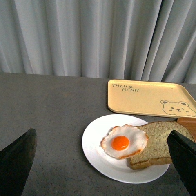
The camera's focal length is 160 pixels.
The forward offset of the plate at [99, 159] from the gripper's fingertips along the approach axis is 16.2 cm.
